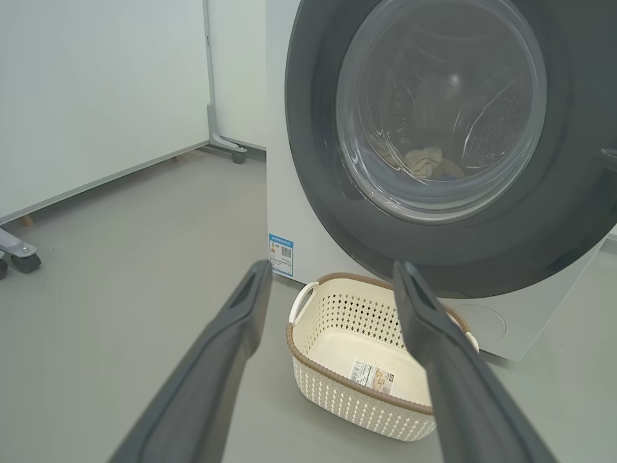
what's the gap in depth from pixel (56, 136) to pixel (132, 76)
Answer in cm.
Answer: 14.9 centimetres
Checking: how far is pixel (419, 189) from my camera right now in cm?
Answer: 52.4 centimetres
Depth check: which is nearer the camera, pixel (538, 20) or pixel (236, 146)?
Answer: pixel (538, 20)
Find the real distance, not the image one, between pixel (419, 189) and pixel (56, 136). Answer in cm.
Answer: 103.5 centimetres
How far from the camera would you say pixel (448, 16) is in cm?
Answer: 39.1 centimetres
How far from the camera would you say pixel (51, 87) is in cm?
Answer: 88.2 centimetres
